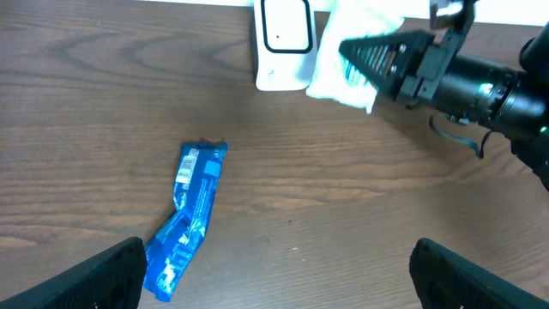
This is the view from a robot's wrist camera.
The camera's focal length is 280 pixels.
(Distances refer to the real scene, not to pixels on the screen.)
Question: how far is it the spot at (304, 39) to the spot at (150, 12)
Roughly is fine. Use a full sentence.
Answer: A string stretched from the spot at (304, 39) to the spot at (150, 12) would measure 24cm.

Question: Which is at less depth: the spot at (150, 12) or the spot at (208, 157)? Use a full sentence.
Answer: Of the spot at (150, 12) and the spot at (208, 157), the camera is closer to the spot at (208, 157).

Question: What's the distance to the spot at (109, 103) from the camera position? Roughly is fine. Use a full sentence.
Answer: The photo places the spot at (109, 103) at a depth of 37cm.

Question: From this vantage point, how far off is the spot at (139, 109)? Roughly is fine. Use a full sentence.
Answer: In camera coordinates, the spot at (139, 109) has a depth of 38cm.

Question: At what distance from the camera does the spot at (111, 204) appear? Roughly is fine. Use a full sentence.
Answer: From where the picture was taken, the spot at (111, 204) is about 33cm away.

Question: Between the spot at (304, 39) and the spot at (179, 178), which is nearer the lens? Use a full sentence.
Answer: Of the spot at (179, 178) and the spot at (304, 39), the shallower in depth is the spot at (179, 178).

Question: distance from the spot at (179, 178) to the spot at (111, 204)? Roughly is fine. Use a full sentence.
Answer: The actual distance between the spot at (179, 178) and the spot at (111, 204) is close to 9cm.

